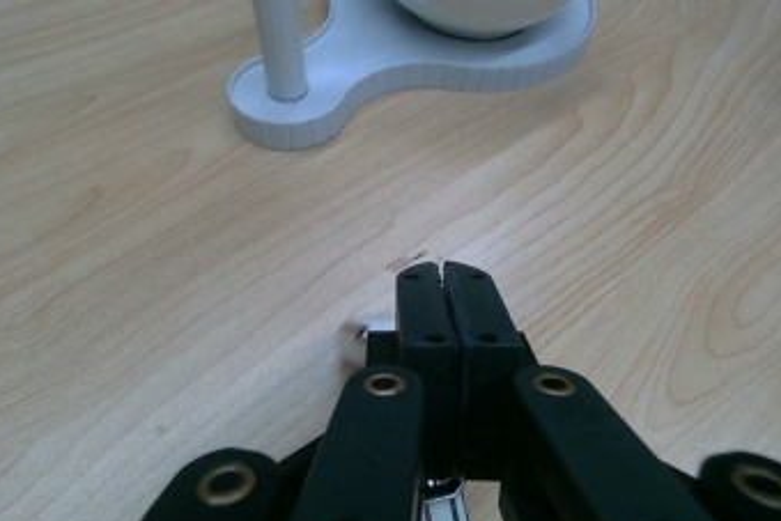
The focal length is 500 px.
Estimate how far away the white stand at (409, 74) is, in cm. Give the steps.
Physical size ~ 17.7 cm
Endpoints: (235, 74), (557, 74)
Apparent size = 557 - 235 = 322 px
Depth = focal length * physical size / apparent size = 500 * 17.7 / 322 = 27.5 cm
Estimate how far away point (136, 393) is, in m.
0.17
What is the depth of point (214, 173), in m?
0.23
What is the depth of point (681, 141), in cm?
26.6
